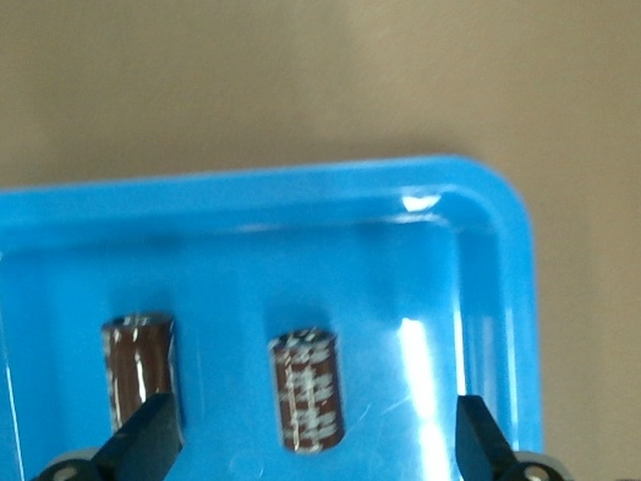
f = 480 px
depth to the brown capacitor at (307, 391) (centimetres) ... 20.0
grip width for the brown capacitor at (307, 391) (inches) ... 1.1
